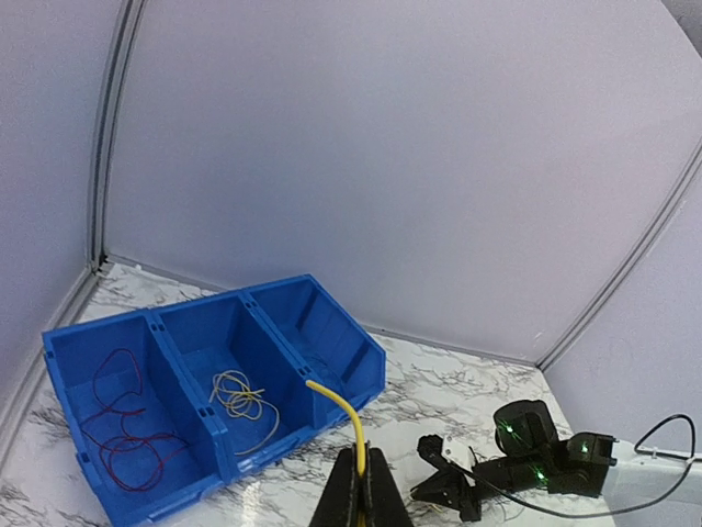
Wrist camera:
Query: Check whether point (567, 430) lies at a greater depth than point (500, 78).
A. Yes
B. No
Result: A.
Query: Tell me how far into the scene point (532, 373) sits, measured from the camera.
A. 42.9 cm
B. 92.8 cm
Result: B.
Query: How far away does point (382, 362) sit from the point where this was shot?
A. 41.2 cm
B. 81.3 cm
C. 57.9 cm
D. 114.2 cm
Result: C.
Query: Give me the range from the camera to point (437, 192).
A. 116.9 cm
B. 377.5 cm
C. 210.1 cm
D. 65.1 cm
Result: D.
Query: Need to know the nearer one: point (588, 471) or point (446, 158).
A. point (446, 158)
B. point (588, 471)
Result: B.
